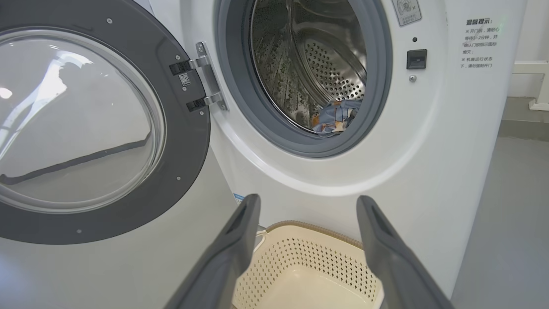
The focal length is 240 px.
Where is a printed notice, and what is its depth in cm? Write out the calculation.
Position in the image: (481, 29)
Opposite edges: (476, 68), (484, 18)
Size in the image = sqrt((484 - 476)^2 + (68 - 18)^2) = 51 px
True size ≈ 4.5 cm
Distance = focal length * true size / size in the image = 240 * 4.5 / 51 = 21.2 cm
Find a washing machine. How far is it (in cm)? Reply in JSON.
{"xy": [165, 90], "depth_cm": 42.7}
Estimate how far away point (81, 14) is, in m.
0.330
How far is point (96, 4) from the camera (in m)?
0.336
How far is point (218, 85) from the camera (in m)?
0.487
